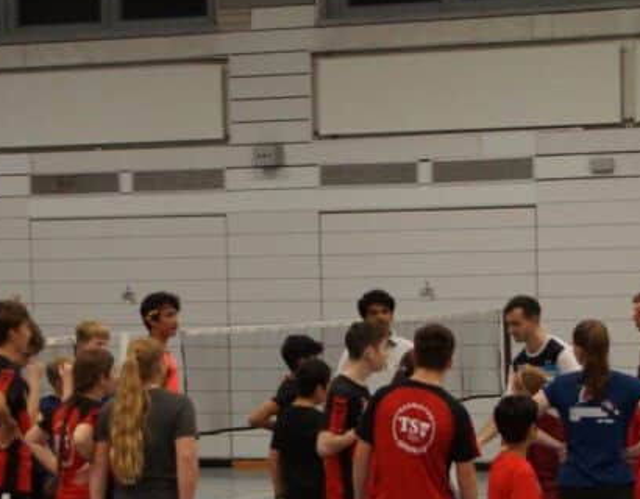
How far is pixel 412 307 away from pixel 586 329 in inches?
507

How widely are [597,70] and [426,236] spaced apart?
8.41 ft

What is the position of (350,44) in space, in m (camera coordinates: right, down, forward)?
(0.33, -2.24, 22.74)

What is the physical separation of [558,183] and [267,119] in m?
3.37

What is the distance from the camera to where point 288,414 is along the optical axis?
35.9ft

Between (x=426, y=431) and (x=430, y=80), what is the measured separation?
528 inches

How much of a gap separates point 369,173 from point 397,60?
1.28 m

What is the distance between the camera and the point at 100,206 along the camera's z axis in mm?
23806

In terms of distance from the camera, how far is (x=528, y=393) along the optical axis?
1066cm

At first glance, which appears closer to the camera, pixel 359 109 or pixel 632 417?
pixel 632 417

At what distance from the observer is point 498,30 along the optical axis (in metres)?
22.2

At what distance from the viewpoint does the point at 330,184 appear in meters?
22.9

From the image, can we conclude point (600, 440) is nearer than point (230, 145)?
Yes

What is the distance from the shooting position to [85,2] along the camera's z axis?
24.2 m

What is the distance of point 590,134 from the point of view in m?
21.9

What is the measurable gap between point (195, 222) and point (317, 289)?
162 centimetres

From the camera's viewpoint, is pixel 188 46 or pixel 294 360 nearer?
pixel 294 360

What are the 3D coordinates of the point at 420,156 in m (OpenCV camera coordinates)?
(1.10, -1.01, 22.52)

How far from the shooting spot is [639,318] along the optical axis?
11.3 metres

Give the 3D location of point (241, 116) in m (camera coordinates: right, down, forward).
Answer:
(-0.88, -1.49, 23.15)

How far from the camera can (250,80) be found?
75.9ft
